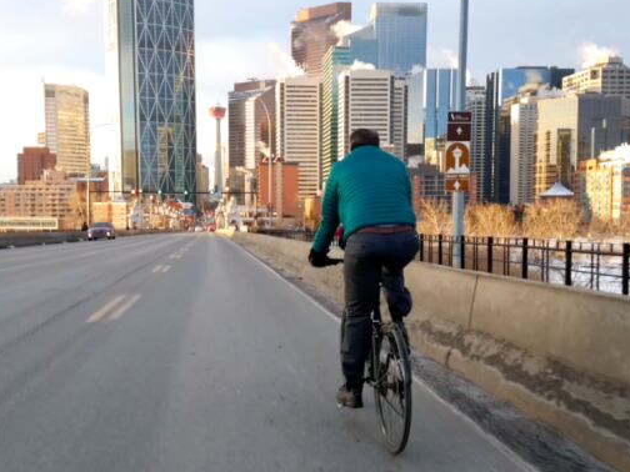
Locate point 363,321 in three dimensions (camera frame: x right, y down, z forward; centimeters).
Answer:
(32, 57, 407)

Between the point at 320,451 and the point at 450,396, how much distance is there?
1.67m

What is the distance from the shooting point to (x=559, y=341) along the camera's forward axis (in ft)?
14.4

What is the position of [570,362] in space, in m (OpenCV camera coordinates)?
(1.72, 0.86, 4.22)

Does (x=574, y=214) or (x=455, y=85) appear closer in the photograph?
(x=455, y=85)

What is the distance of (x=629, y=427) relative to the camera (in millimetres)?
3494

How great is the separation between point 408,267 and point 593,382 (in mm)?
4013

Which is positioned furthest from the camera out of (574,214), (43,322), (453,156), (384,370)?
(574,214)

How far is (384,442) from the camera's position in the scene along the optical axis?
3893 millimetres

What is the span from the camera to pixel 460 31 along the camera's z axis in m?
14.4

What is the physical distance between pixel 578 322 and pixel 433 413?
120 cm

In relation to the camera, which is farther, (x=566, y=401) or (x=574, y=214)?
(x=574, y=214)

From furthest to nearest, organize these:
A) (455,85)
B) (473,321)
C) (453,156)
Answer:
1. (455,85)
2. (453,156)
3. (473,321)

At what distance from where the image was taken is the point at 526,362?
4.74m

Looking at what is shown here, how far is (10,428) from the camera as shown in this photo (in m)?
3.91

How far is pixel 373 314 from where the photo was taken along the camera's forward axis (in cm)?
420

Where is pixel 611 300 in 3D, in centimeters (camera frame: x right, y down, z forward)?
(185, 40, 392)

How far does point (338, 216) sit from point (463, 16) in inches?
460

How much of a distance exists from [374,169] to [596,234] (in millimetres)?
71480

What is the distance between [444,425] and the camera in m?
4.30

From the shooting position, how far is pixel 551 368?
440 cm

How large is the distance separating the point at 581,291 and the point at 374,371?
60.5 inches

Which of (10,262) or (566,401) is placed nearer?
(566,401)
